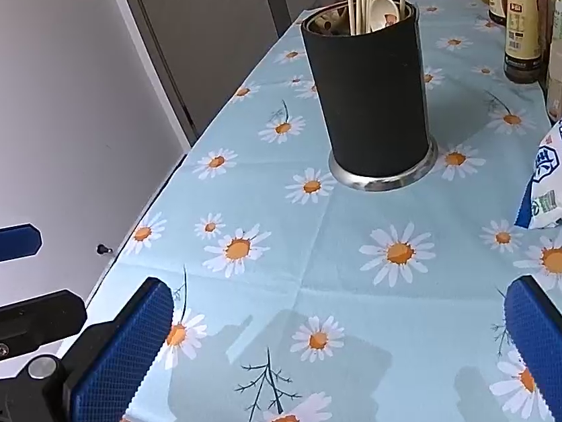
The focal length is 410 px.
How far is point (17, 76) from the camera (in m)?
1.130
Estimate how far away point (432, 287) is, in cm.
31.4
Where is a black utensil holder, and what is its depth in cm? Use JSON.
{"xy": [368, 78], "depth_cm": 34.7}
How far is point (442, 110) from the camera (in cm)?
50.0
